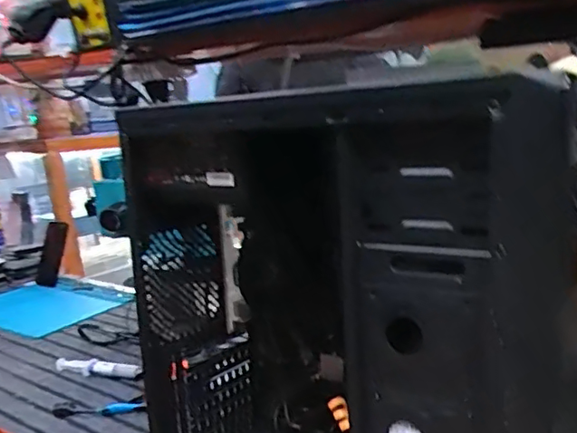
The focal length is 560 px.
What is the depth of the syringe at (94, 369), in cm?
90.3
